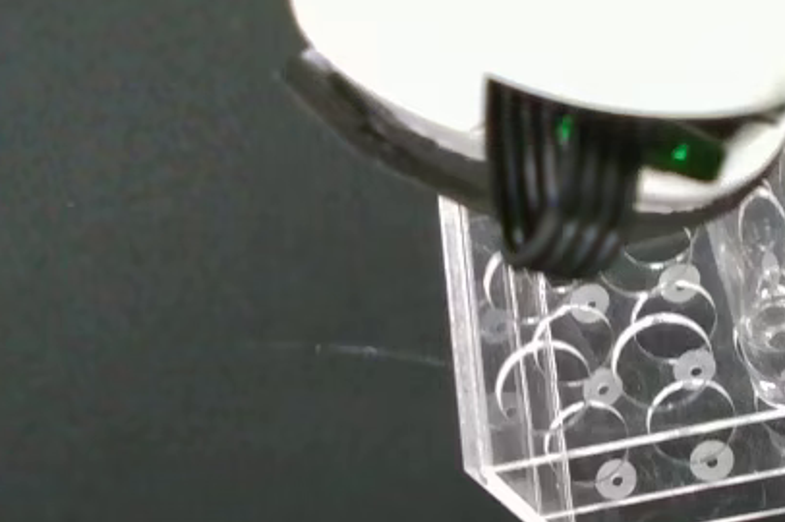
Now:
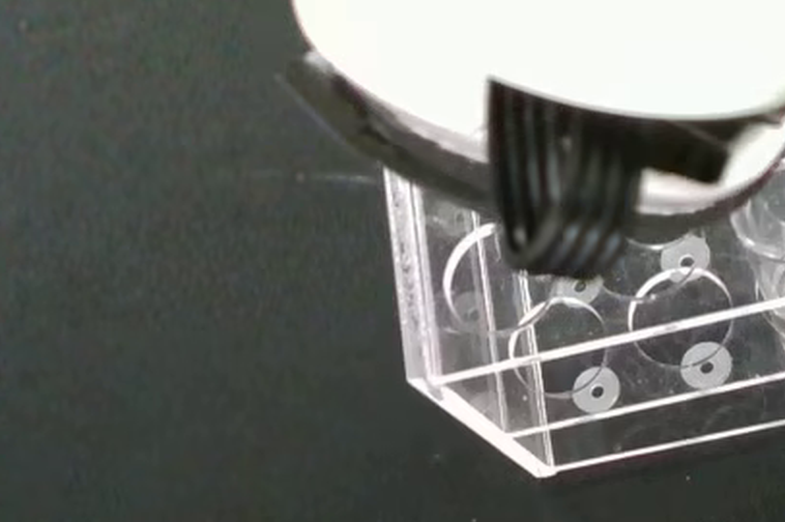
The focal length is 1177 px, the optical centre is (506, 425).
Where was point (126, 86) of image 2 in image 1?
[174, 260]
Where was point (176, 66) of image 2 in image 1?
[219, 244]
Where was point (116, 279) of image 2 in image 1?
[161, 432]
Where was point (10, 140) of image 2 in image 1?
[67, 305]
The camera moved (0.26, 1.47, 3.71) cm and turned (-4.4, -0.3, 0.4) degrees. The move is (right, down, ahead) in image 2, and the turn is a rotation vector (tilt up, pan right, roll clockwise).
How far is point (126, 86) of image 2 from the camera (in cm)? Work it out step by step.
In image 1: (174, 260)
Lens distortion: small
With the camera's turn undone = (174, 260) rotated by (4.4, 0.3, -0.4) degrees = (175, 169)
Disparity in y = 169 − 86 = 83 px
Pixels from centre = 169 − 425 = -256 px
Depth = (focal length × move down − pixels from centre × move ahead) ÷ disparity = (1177 × 1.47 − (-256) × 3.71) ÷ 83 = (1730.19 − (-949.76)) ÷ 83 = 2679.95 ÷ 83 = 32.3 cm
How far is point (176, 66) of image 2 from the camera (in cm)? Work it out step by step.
In image 1: (219, 244)
Lens distortion: small
With the camera's turn undone = (219, 244) rotated by (4.4, 0.3, -0.4) degrees = (220, 153)
Disparity in y = 153 − 66 = 87 px
Pixels from centre = 153 − 425 = -272 px
Depth = (focal length × move down − pixels from centre × move ahead) ÷ disparity = (1177 × 1.47 − (-272) × 3.71) ÷ 87 = (1730.19 − (-1009.12)) ÷ 87 = 2739.31 ÷ 87 = 31.5 cm
